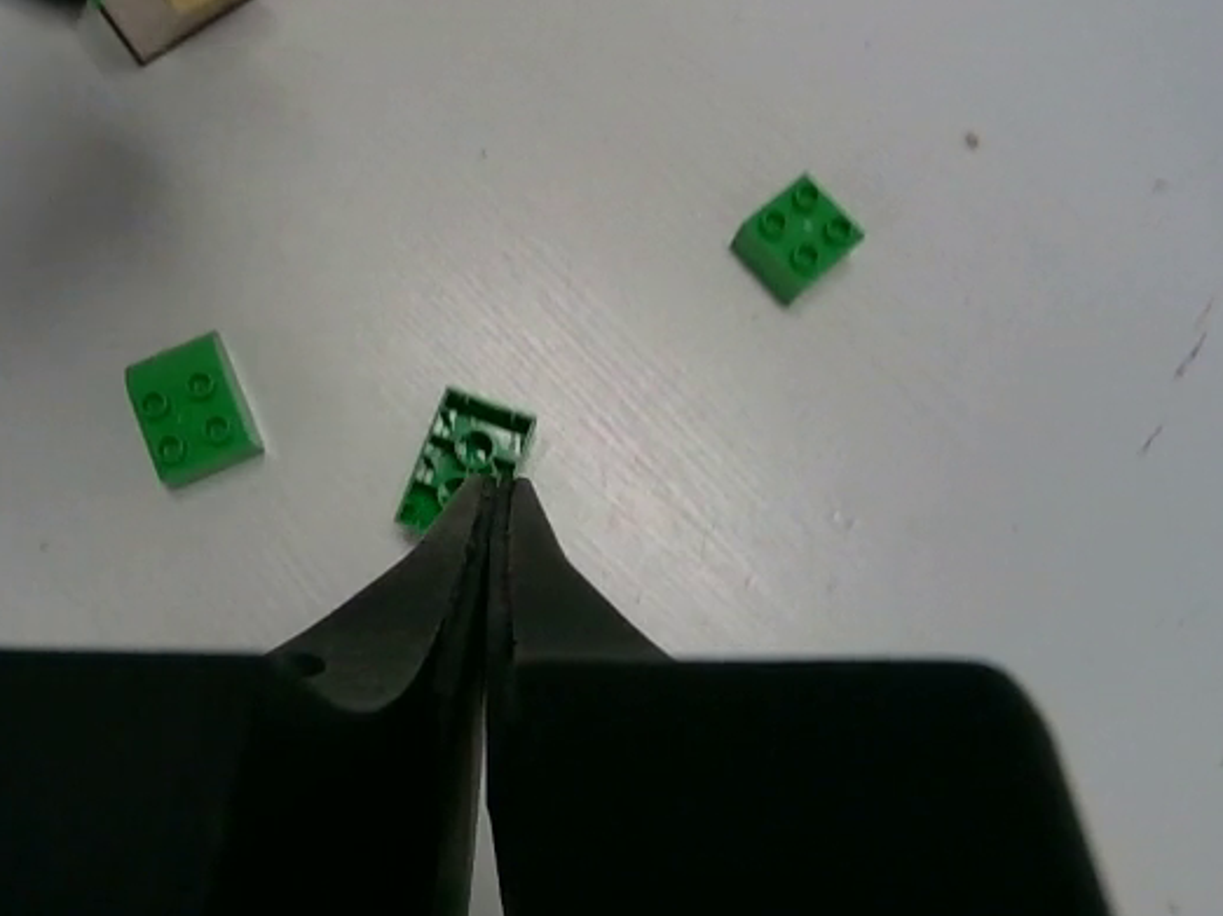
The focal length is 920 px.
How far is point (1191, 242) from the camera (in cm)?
34.4
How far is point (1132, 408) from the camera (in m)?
0.328
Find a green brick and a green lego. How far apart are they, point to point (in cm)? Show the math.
Green brick: at (476, 436), depth ≈ 30.1 cm
Green lego: at (195, 420), depth ≈ 30.1 cm
Offset in the image plane ≈ 9.3 cm
Depth offset = 30.1 - 30.1 = 0.0 cm
Straight-line distance = sqrt(offset in the image plane^2 + depth offset^2) = sqrt(9.3^2 + 0.0^2) = 9.3 cm
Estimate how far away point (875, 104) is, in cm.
35.5
